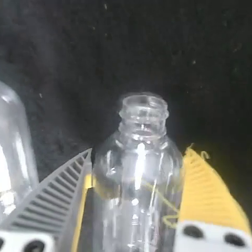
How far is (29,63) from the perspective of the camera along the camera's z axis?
115 mm

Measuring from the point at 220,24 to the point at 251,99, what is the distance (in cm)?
4.1

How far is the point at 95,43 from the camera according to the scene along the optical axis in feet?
0.37

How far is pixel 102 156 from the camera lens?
13.7cm

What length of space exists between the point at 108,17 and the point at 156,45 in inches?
1.00

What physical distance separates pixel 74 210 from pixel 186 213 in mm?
51

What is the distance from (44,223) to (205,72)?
100 millimetres

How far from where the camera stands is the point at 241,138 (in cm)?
13.2

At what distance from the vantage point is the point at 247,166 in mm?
139

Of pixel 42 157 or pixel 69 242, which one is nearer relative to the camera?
pixel 69 242

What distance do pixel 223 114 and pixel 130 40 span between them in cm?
6.1

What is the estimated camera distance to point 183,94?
122mm

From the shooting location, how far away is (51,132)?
131mm

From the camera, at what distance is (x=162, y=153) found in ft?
0.44

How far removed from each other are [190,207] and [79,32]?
9.4 cm

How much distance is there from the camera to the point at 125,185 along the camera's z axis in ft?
0.42

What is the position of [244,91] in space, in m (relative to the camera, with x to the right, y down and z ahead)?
(0.059, -0.017, 0.121)

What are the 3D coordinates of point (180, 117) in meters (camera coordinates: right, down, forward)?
(0.029, -0.005, 0.127)

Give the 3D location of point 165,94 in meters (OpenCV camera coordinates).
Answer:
(0.020, -0.016, 0.121)
